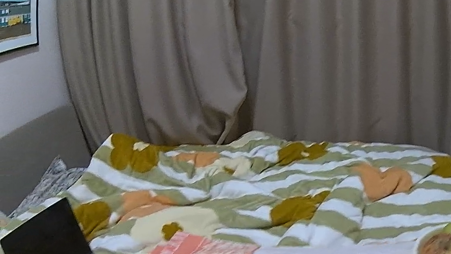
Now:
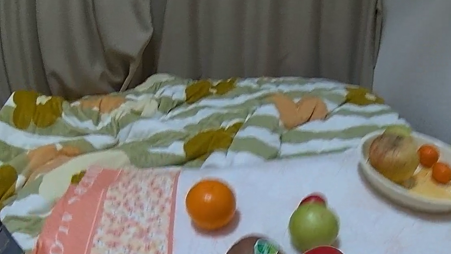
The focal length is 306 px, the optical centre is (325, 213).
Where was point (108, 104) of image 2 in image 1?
[203, 159]
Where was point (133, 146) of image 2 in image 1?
[222, 205]
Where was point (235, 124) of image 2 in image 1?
[322, 193]
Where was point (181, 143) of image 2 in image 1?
[268, 208]
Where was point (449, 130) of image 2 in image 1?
out of view
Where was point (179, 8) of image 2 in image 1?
[272, 70]
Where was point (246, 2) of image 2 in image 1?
[336, 66]
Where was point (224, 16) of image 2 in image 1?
[316, 80]
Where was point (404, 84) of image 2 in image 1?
out of view
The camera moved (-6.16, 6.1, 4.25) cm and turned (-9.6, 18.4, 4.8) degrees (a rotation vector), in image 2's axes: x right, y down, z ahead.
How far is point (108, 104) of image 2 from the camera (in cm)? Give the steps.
Same point in image 1: (203, 159)
Lens distortion: too large to triangulate
Depth by eye ≈ 85.1 cm
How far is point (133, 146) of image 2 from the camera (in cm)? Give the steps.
Same point in image 1: (222, 205)
Lens distortion: too large to triangulate
Depth by eye ≈ 73.9 cm
